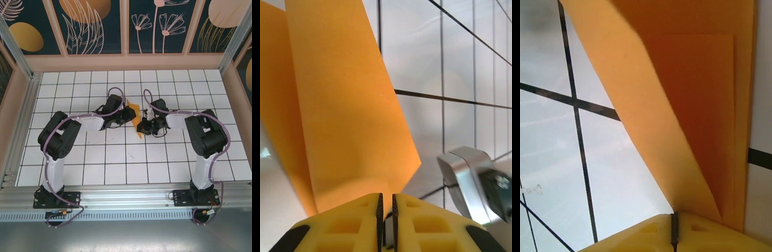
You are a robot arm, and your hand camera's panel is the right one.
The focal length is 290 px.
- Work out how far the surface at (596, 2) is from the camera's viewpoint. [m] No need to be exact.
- Depth: 0.08 metres.
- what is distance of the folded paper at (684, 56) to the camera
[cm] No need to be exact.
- I'd estimate 7 centimetres.
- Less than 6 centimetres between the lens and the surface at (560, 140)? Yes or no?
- No.
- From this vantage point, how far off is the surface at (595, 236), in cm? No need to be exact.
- Roughly 15 centimetres.
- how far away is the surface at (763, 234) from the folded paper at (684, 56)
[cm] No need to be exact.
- 5 centimetres or so.
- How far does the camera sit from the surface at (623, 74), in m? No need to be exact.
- 0.08 metres or so.
